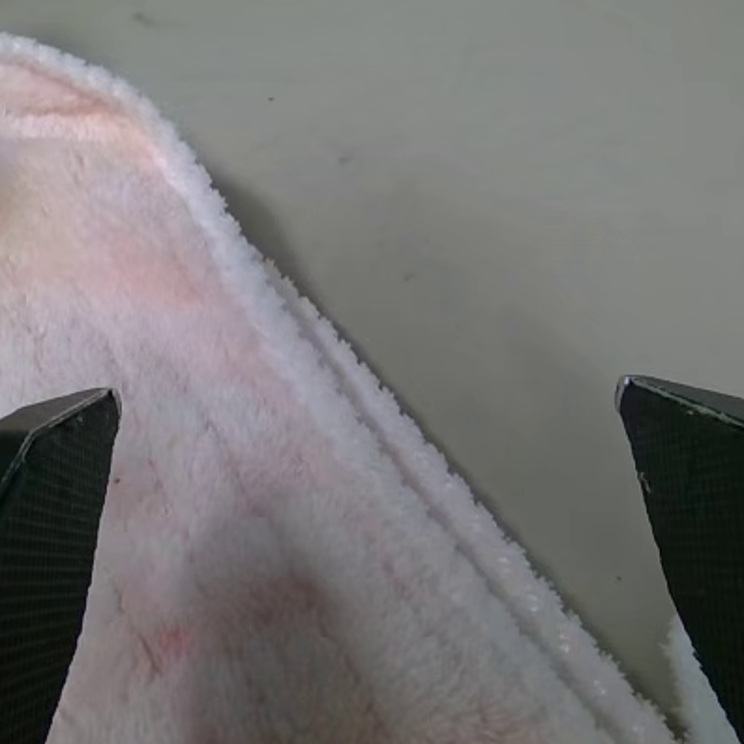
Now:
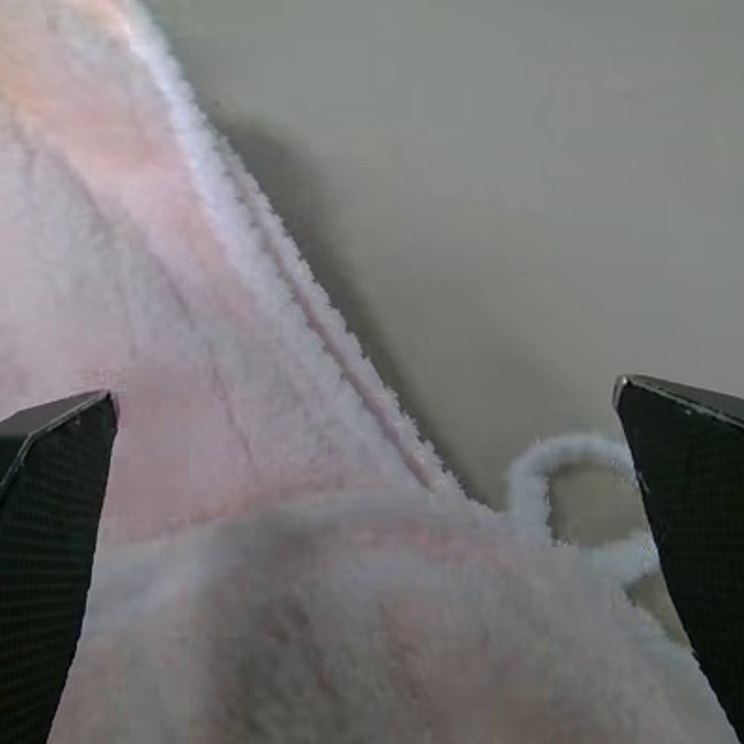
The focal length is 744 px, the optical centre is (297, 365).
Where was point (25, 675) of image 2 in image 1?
on the gripper
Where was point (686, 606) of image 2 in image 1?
on the gripper
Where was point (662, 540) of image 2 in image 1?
on the gripper
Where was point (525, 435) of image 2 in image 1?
hidden
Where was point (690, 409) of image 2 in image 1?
on the gripper
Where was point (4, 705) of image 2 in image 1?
on the gripper
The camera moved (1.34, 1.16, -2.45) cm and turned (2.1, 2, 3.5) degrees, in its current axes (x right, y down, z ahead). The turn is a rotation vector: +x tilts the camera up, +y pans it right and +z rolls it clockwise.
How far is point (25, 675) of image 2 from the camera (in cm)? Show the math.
In image 1: it moves with the camera, so can't triangulate
Depth ≈ 7.1 cm
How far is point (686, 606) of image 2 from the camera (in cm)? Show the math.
In image 1: it moves with the camera, so can't triangulate
Depth ≈ 8.4 cm
